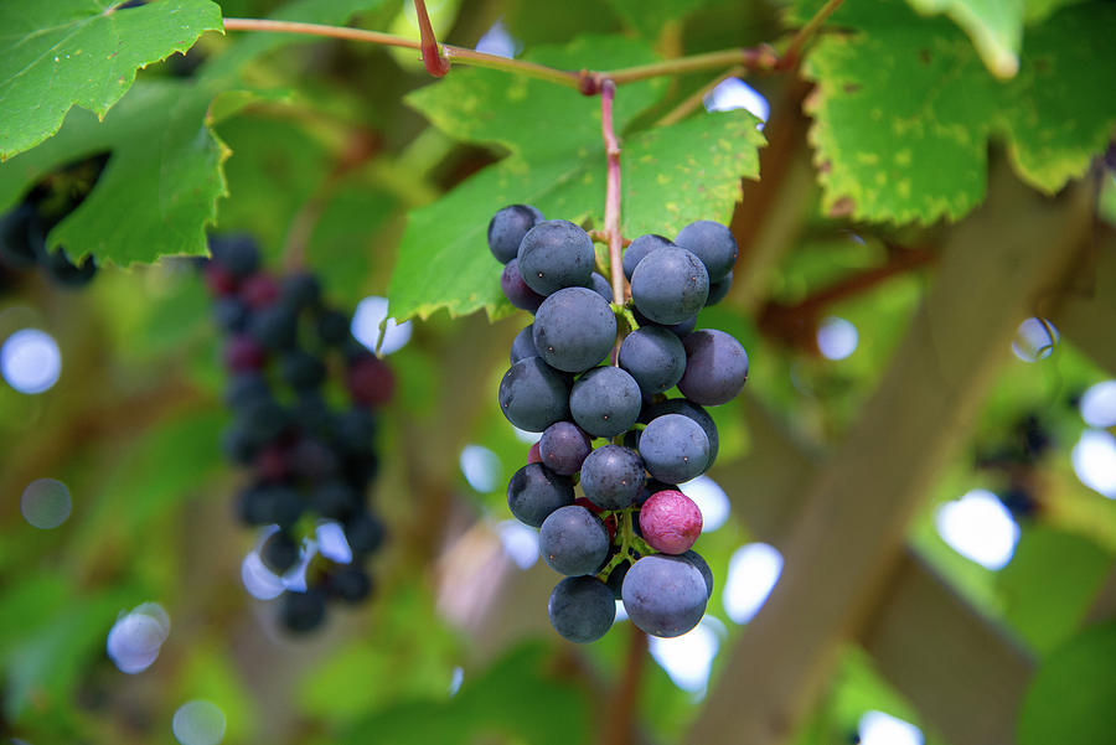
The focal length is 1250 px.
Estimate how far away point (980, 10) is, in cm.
21.8
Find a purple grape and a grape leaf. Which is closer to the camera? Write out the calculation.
Purple grape: pixel (713, 367), depth ≈ 26.5 cm
Grape leaf: pixel (574, 195), depth ≈ 32.3 cm
Depths: 26.5 < 32.3
Closer: purple grape
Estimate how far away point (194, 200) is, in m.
0.326
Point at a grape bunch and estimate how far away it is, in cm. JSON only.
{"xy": [615, 417], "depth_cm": 25.2}
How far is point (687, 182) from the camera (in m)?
0.309
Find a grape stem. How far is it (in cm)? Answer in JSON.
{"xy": [613, 190], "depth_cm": 28.4}
